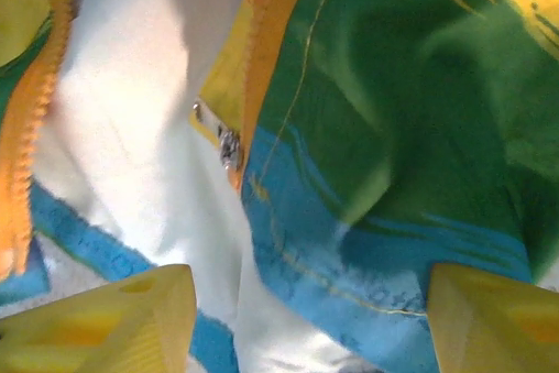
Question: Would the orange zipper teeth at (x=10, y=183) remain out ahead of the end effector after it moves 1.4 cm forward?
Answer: yes

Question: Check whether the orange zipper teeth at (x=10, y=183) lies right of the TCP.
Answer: no

